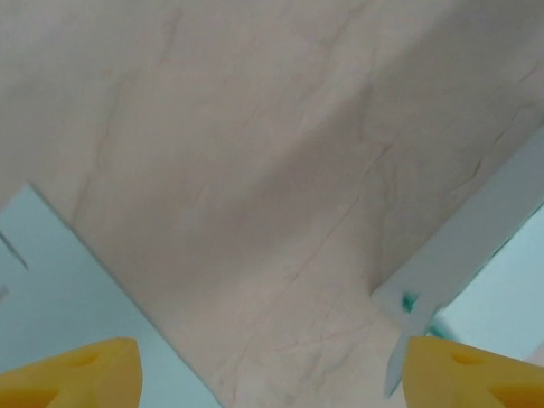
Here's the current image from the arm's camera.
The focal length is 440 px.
<question>What distance is the surface at (155, 90) from the camera at? (Unit: inches) Answer in a sentence.</question>
<answer>From where the picture was taken, the surface at (155, 90) is about 11.8 inches away.</answer>
<question>In this photo, does the surface at (329, 291) lie less than 14 inches from the point the shot was taken from? Answer yes or no.</question>
<answer>yes</answer>
<question>what depth is the surface at (234, 383) at
(Unit: inches) Answer in a sentence.</question>
<answer>The photo places the surface at (234, 383) at a depth of 10.2 inches.</answer>
<question>Along the viewing direction, how far away is the surface at (175, 210)? (Unit: inches) Answer in a sentence.</question>
<answer>Along the camera's viewing axis, the surface at (175, 210) is 11.1 inches out.</answer>
<question>I want to know how far the surface at (160, 85) is from the camera. (Unit: inches) Answer in a sentence.</question>
<answer>Judging by eye, the surface at (160, 85) is 11.8 inches from the camera.</answer>
